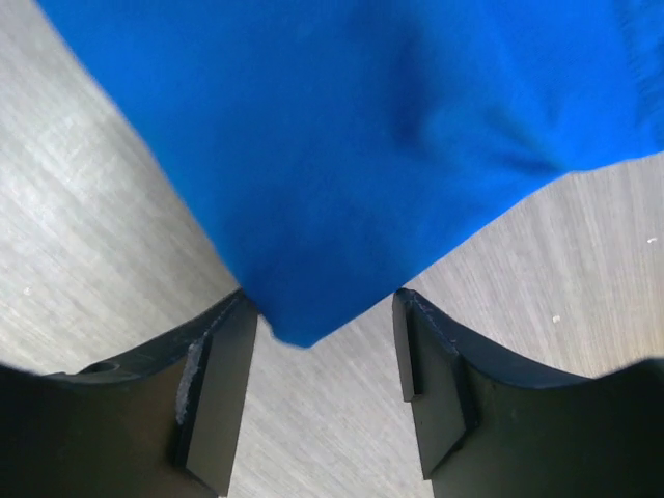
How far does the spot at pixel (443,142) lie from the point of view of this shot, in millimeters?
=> 136 mm
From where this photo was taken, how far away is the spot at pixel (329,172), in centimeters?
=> 13.1 cm
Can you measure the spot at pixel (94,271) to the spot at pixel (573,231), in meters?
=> 0.201 m
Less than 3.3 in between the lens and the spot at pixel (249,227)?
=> no
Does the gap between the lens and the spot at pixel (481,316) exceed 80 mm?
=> yes
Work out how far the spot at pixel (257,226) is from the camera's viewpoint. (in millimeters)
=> 132 mm
